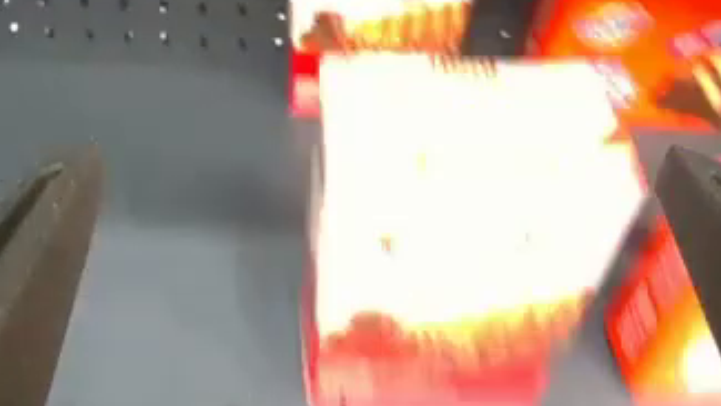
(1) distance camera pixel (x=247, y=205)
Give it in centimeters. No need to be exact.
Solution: 40
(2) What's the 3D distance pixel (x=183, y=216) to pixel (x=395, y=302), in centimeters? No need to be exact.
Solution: 16
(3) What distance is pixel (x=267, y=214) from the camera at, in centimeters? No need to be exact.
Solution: 39
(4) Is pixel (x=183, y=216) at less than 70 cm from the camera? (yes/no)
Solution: yes
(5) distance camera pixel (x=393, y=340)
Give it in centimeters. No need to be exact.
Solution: 29
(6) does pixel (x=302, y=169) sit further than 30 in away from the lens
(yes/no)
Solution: no
